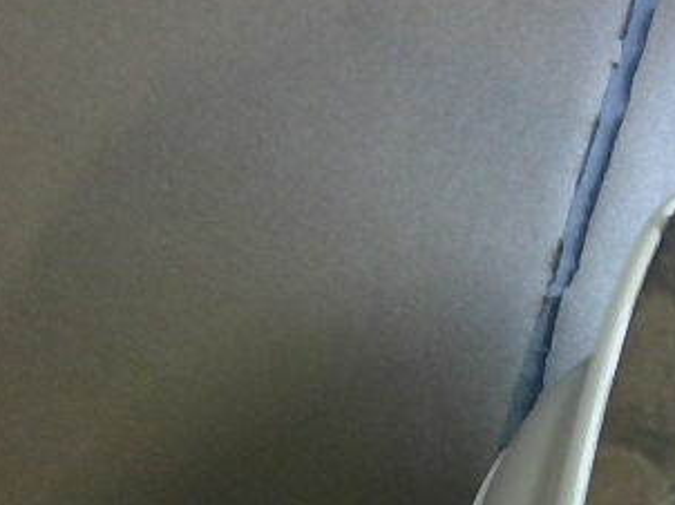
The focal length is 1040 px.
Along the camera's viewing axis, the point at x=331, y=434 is 7.9 inches out.
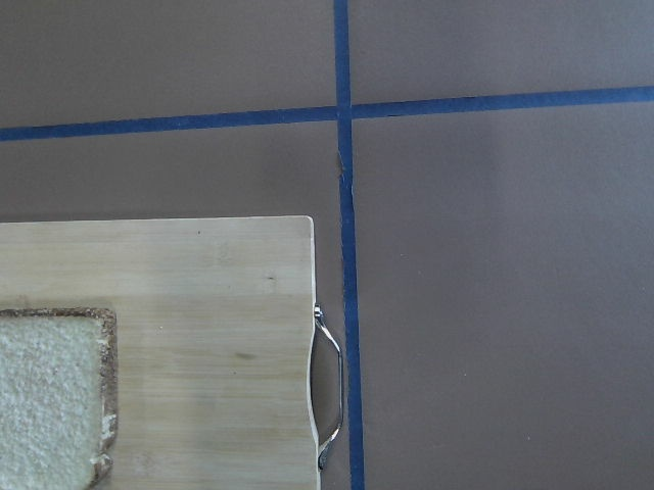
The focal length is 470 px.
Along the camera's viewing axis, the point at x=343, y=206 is 13.6 inches out.
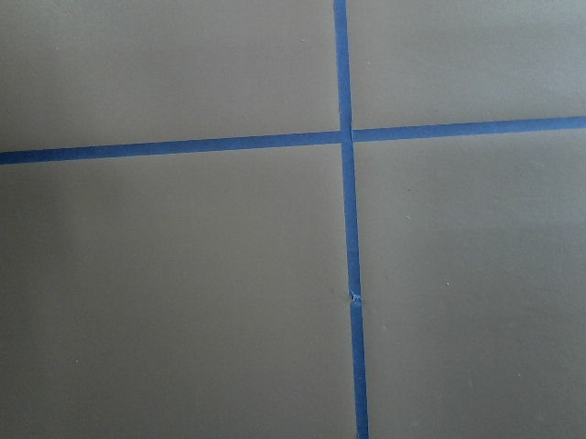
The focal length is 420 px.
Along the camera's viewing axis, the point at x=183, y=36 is 13.5 inches out.
